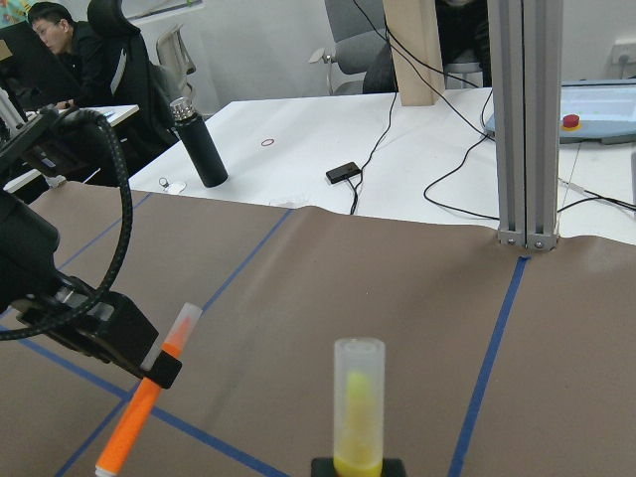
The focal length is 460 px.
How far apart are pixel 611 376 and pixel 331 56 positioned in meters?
2.282

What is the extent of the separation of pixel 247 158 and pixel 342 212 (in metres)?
0.450

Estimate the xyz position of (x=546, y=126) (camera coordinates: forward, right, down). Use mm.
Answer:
(476, 237, -114)

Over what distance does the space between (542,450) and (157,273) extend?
0.622 meters

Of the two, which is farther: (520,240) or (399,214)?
(399,214)

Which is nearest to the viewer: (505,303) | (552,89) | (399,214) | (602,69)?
(552,89)

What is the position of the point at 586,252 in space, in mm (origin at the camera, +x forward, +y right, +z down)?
(552, 324, 20)

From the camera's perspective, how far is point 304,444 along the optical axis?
0.468 meters

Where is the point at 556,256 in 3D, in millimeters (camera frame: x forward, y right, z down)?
(562, 292, 25)

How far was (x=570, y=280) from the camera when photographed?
53.0 cm

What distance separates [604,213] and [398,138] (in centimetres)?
52.1

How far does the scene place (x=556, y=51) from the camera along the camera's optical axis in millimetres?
426

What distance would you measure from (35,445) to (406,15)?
112.8 cm

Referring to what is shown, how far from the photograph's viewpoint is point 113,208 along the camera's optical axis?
104.1 cm

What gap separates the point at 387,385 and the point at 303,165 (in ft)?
2.511

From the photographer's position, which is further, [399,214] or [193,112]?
[193,112]

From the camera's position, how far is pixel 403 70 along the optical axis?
120.6 centimetres

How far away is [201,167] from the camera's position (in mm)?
1178

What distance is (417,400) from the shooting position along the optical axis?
47.0cm

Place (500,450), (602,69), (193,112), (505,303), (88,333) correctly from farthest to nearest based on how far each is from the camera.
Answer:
1. (602,69)
2. (193,112)
3. (505,303)
4. (500,450)
5. (88,333)

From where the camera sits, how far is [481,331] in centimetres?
51.2

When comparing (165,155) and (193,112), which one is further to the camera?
(165,155)

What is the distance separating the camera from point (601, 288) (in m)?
0.511
